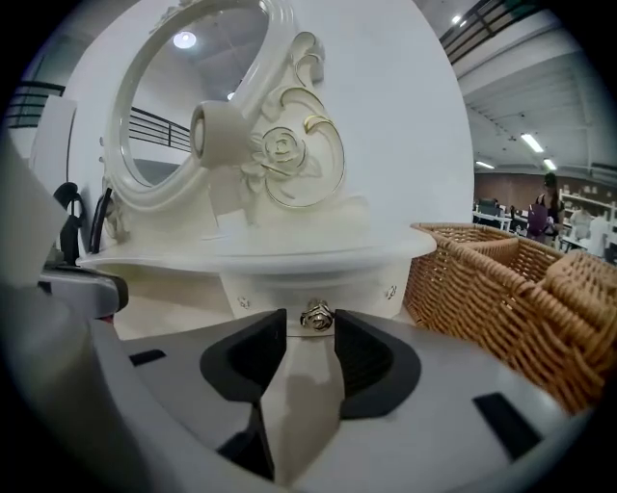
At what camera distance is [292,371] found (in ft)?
0.302

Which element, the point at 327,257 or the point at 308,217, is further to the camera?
the point at 308,217

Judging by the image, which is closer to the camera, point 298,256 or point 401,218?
point 298,256

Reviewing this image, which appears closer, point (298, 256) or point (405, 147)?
point (298, 256)

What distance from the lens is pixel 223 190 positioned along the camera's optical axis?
0.460ft

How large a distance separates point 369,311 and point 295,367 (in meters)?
0.085

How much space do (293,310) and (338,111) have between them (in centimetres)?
26.4

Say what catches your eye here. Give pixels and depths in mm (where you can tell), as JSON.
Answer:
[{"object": "metal drawer knob", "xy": [315, 315]}, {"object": "small drawer", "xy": [274, 290], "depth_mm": 124}]

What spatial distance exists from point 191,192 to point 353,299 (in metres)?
0.282

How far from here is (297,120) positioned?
0.565 ft

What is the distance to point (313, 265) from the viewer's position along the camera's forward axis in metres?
0.094

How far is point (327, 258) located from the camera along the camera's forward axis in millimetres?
93

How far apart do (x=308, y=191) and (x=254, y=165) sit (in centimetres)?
8.9

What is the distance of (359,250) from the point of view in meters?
0.095

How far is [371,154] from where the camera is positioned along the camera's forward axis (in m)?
0.194

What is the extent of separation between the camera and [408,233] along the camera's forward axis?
0.380 feet

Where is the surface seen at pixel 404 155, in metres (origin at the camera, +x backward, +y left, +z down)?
(-0.200, -0.157, -0.144)

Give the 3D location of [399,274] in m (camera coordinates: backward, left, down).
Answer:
(-0.117, -0.080, 0.031)
